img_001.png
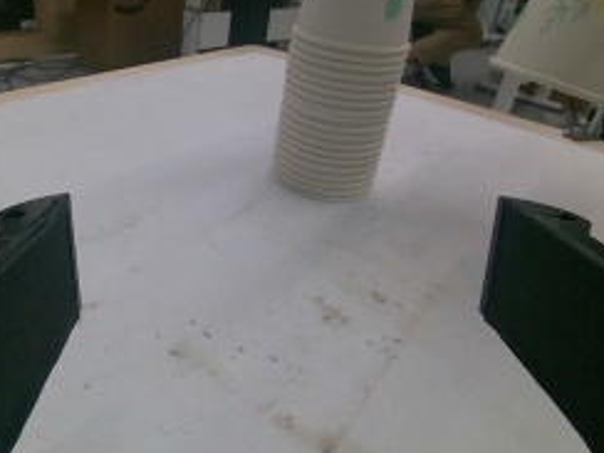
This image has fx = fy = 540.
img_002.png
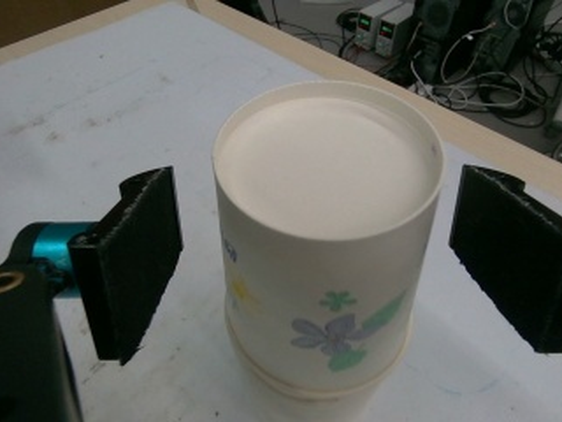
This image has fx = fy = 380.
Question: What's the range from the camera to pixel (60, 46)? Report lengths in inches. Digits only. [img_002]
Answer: 19.4

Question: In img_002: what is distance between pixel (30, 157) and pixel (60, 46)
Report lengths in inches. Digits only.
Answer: 8.3

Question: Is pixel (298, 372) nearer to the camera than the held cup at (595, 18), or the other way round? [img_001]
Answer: pixel (298, 372)

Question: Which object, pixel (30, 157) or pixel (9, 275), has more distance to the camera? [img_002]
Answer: pixel (30, 157)

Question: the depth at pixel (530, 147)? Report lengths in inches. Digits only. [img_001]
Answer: 22.0

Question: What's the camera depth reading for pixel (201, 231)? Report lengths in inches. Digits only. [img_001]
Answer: 11.7

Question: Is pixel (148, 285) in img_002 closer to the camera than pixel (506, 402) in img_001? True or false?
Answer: true

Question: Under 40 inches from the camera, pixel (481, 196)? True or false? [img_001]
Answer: true

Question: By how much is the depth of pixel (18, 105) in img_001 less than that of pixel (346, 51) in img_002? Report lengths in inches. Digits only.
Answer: 55.4

